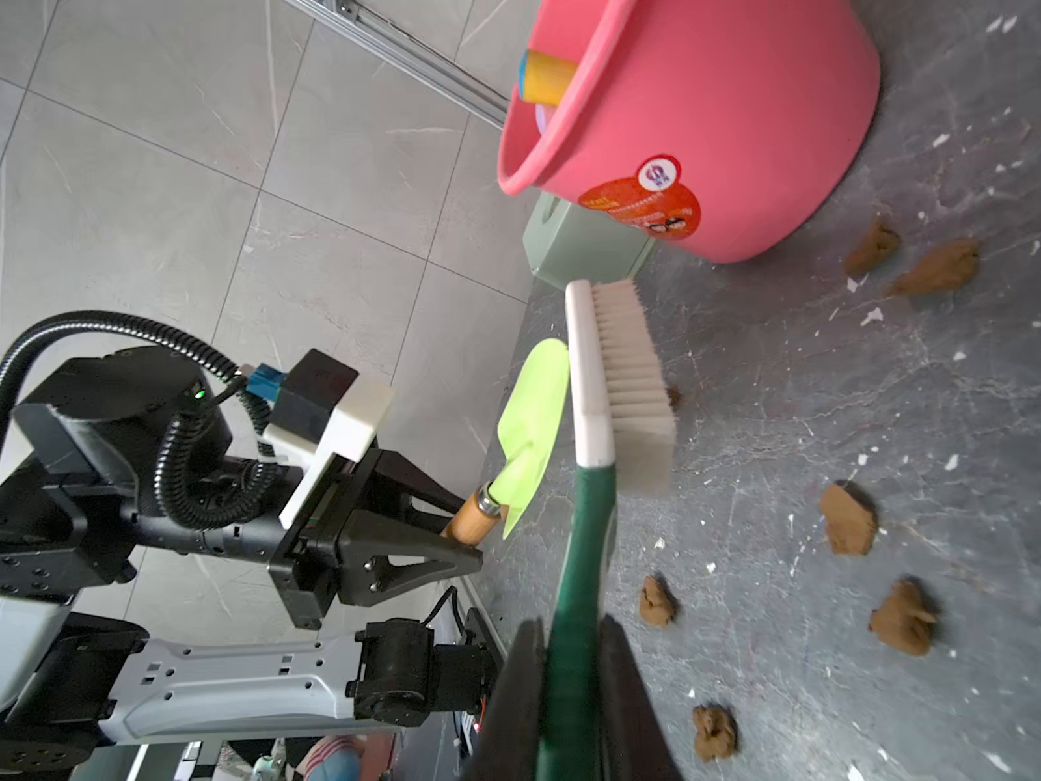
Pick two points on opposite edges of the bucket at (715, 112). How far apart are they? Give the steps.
Real span ~ 24.4 cm
Edges: (503, 131), (866, 131)
Span in the image = 866 - 503 = 363 px
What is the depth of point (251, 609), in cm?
67.6
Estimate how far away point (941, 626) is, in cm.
17.9
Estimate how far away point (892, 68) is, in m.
0.268
